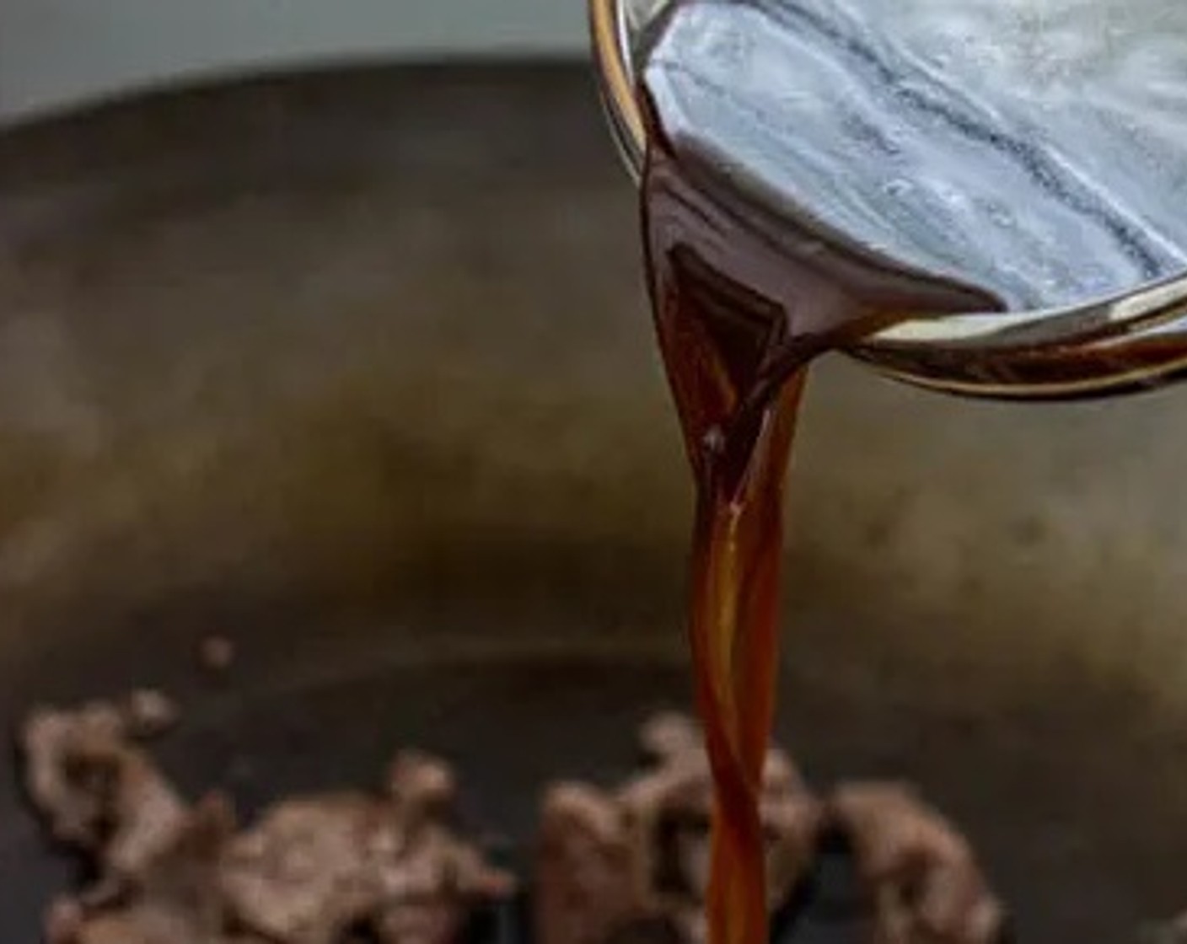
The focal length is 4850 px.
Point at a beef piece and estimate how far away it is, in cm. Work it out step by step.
Pixel: (99, 786)
Edge pixels: (38, 712), (154, 855)
Span in the image = sqrt((154 - 38)^2 + (855 - 712)^2) = 184 px
True span ≈ 2.8 cm
Depth = focal length * true span / span in the image = 4850 * 2.8 / 184 = 73.8 cm
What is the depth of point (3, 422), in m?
0.752
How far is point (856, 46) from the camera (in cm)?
63.2
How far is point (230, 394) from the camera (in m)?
0.768
